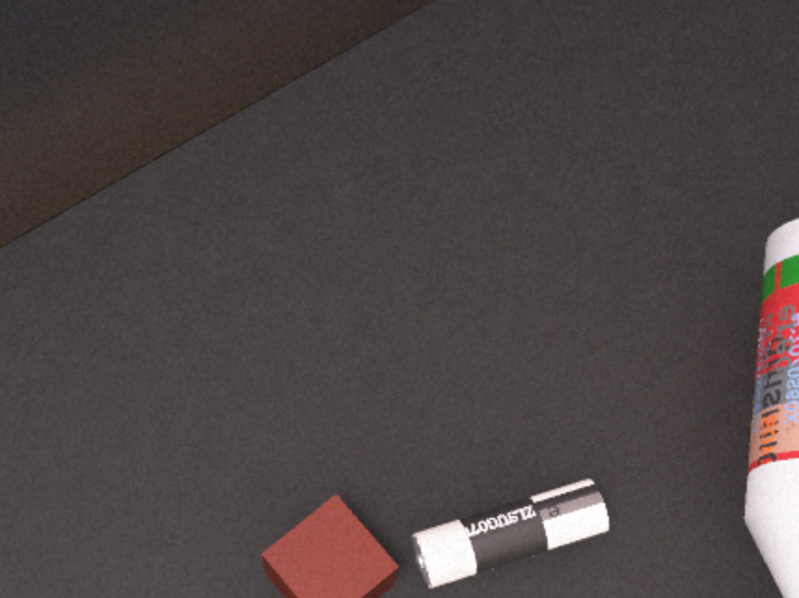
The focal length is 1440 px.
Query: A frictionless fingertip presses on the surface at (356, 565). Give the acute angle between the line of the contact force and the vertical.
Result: Approximately 0°.
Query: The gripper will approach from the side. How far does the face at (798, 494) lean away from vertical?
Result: Approximately 49°.
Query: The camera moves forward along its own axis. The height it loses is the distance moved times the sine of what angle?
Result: Approximately 68°.
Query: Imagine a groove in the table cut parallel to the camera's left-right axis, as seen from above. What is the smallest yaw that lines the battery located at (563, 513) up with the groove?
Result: Approximately 19°.
